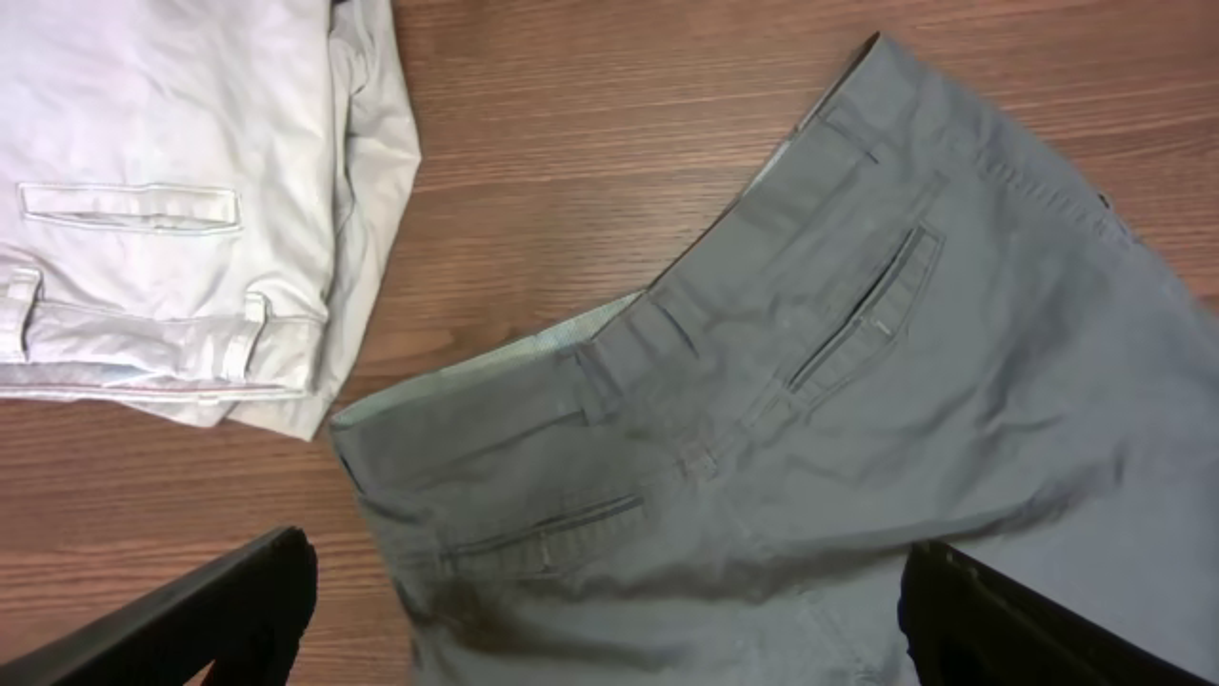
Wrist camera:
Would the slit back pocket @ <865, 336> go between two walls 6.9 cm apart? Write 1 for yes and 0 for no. 1
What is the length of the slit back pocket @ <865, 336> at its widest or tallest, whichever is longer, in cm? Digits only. 13.0
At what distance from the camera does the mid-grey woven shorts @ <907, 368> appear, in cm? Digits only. 38.2
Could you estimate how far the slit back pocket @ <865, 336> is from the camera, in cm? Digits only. 38.3
